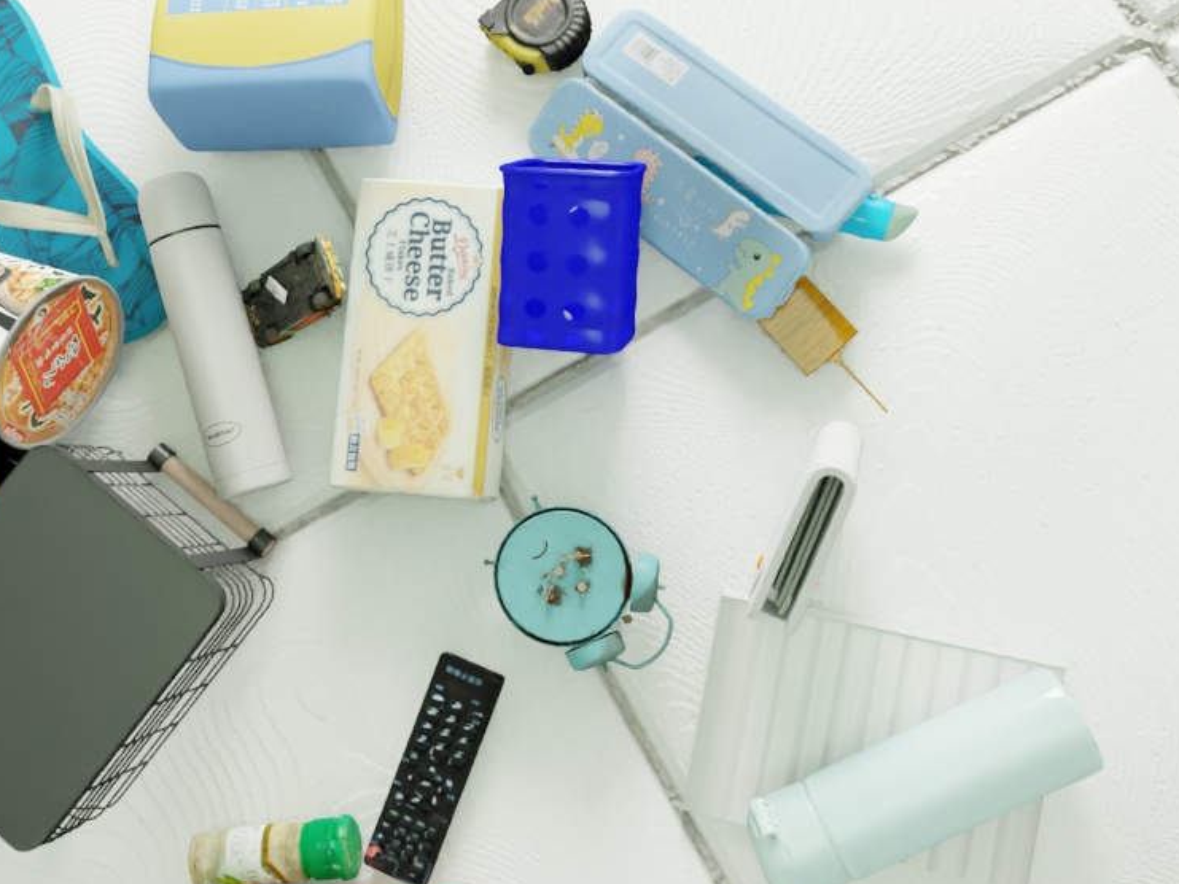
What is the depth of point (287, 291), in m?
0.965
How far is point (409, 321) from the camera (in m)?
0.940
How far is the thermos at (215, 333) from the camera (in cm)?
99.5
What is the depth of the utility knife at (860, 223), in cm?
95.4
